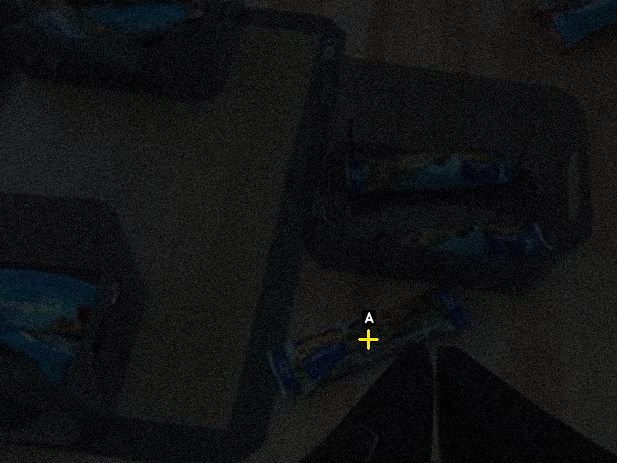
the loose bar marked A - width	3.1 centimetres.
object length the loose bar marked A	13.5 centimetres.
